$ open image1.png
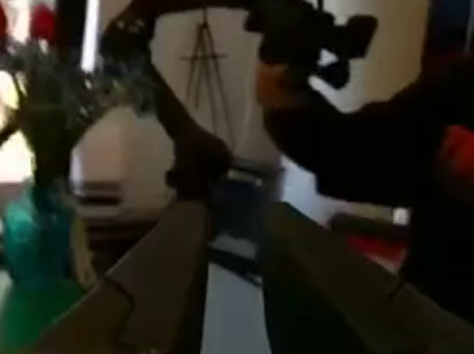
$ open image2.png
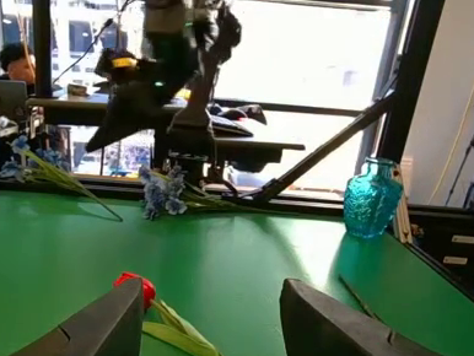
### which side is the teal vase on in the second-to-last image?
left

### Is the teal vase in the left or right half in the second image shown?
right

